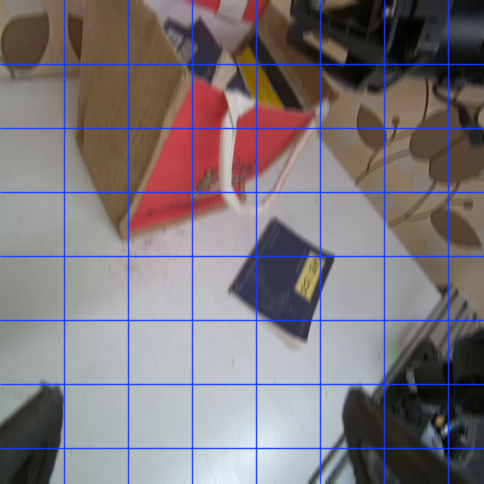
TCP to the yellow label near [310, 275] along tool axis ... 35.7 centimeters
